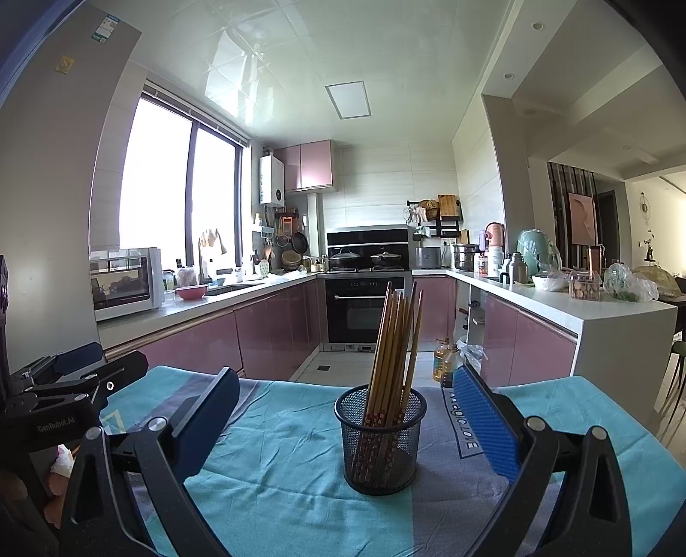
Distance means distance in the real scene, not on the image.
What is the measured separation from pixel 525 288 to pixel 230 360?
53.65 inches

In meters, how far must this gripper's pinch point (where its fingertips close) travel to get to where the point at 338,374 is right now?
2.037

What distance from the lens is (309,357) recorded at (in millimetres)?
2301

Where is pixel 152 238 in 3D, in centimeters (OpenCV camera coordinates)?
(-121.5, -37.3, 130.7)

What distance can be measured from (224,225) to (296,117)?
3.916 ft

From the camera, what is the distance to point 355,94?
1.644 m

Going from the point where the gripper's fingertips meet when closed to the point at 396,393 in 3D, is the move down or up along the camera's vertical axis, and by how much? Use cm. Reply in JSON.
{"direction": "down", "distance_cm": 6.3}

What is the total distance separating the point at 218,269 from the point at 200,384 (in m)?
1.689

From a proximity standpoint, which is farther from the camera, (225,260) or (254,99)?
(225,260)

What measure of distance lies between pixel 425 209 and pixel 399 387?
2.736m

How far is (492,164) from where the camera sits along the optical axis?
1.518 m

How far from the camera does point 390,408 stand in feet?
0.817

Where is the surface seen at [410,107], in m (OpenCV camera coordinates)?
(0.575, -1.668, 1.824)

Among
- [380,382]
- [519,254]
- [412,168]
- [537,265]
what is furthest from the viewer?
[412,168]

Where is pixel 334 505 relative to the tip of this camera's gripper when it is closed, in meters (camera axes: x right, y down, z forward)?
(-0.012, 0.169, 0.071)

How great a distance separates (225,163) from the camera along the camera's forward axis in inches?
80.75

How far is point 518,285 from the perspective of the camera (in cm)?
103.3

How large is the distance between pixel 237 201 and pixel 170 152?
0.961 meters

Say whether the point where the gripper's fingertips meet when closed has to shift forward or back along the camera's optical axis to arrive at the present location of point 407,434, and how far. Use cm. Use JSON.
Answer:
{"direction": "forward", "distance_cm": 7.6}

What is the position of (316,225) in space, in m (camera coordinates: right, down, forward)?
(-0.322, -0.809, 2.899)

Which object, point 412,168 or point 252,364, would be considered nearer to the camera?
point 252,364

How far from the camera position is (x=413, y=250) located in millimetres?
2726

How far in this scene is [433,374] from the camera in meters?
1.873

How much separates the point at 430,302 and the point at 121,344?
2.280m

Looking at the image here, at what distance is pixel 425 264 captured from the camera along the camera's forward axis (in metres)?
2.421

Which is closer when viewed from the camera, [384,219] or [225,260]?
[225,260]

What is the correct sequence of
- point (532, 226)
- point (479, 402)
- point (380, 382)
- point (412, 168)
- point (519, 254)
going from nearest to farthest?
1. point (479, 402)
2. point (380, 382)
3. point (519, 254)
4. point (532, 226)
5. point (412, 168)
